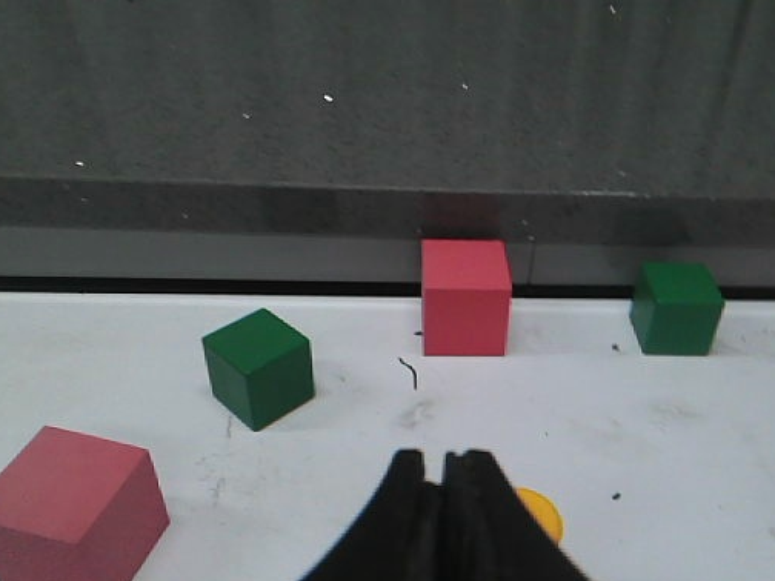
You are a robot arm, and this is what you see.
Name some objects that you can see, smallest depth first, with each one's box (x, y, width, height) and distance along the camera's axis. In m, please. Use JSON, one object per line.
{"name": "yellow ball", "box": [517, 487, 47, 57], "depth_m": 0.344}
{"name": "green cube", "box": [203, 309, 112, 121], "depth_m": 0.448}
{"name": "red box", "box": [423, 240, 89, 115], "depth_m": 0.504}
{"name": "green cube", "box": [630, 263, 94, 92], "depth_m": 0.524}

